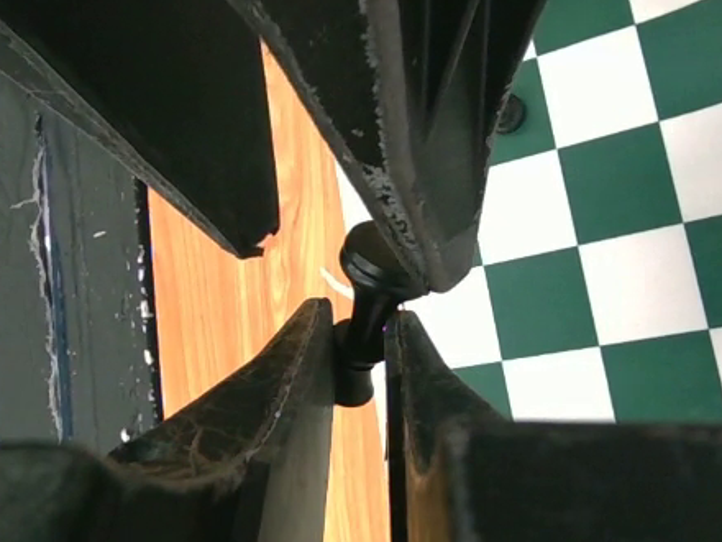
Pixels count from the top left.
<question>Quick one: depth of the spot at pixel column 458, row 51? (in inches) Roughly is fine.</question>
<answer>4 inches</answer>
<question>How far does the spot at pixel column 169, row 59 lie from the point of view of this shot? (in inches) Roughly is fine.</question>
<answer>5 inches</answer>
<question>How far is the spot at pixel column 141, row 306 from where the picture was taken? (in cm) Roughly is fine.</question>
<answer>36 centimeters</answer>
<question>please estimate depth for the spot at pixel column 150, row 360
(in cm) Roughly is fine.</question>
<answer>36 centimeters</answer>
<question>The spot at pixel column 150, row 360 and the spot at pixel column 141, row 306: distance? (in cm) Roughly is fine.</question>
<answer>3 centimeters</answer>
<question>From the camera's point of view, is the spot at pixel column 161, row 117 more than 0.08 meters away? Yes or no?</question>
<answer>yes</answer>
